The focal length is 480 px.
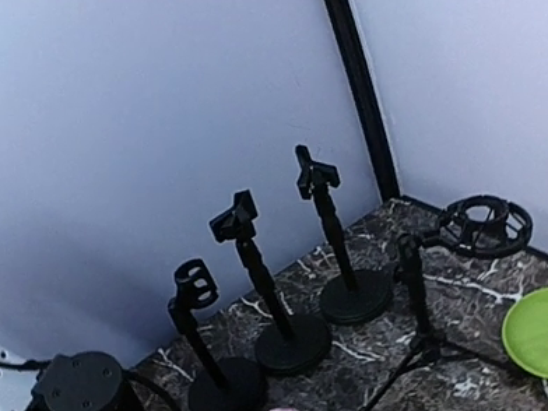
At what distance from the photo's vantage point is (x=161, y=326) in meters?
0.791

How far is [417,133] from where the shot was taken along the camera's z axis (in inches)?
31.49

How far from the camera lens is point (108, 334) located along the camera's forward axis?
2.449ft

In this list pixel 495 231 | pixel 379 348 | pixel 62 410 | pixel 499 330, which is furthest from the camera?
pixel 379 348

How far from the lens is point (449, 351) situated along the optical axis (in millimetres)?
544

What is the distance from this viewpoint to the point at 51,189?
649 mm

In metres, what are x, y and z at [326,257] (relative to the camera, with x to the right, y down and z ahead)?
(0.089, 0.089, 0.807)

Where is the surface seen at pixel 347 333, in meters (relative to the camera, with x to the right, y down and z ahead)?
(0.101, 0.175, 0.636)

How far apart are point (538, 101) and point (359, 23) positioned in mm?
352

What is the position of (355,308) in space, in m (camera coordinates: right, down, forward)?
(0.115, 0.144, 0.655)

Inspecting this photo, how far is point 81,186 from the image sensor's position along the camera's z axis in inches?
26.42

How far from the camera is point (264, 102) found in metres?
0.783

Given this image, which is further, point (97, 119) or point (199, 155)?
point (199, 155)

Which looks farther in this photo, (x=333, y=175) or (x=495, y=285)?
(x=495, y=285)

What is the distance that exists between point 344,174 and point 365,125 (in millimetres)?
101

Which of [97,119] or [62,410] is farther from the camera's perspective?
[97,119]

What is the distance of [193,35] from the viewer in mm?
694

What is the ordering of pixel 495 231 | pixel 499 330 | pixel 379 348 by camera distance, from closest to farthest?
pixel 495 231 → pixel 499 330 → pixel 379 348

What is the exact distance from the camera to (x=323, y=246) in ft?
2.750

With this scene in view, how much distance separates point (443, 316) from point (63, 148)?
580mm

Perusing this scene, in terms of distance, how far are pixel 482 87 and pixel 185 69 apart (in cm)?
43.6

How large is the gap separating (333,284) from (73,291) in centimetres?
40.7

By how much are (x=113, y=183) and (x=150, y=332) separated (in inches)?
10.45
